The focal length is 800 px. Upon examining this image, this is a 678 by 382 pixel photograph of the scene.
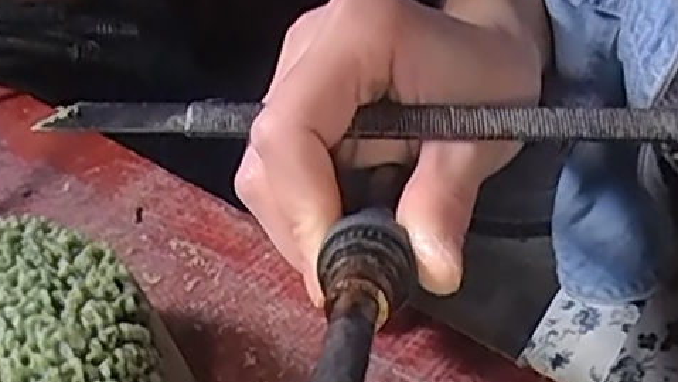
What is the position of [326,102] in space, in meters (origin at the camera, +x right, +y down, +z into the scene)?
(-0.003, -0.021, 0.192)

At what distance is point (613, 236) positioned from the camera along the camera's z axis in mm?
361

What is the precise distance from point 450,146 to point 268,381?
0.074 metres

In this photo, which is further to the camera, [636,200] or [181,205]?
[636,200]

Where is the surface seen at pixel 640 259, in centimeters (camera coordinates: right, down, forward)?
(13.2, 3.0, 34.9)

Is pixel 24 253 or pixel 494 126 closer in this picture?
pixel 24 253

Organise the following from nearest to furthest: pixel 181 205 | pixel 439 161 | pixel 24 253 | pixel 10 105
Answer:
pixel 24 253
pixel 439 161
pixel 181 205
pixel 10 105

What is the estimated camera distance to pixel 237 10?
65.24 inches

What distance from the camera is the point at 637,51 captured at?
24.3cm

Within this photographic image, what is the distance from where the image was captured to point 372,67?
0.197 m

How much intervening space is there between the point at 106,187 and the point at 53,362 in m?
0.135

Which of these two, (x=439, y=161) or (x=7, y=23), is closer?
(x=439, y=161)

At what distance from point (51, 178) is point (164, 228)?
58mm

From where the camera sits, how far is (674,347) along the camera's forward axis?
0.317 metres

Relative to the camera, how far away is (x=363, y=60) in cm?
19.5

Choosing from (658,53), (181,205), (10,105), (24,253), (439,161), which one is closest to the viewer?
(24,253)

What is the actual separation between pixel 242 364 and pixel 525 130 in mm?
93

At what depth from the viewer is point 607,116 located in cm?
20.0

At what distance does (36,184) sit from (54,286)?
0.415 feet

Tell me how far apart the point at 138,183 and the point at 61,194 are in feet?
0.085

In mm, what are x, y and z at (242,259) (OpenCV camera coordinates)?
(-28, 20, 234)

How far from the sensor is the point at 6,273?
16.6 centimetres

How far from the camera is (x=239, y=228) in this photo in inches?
9.68
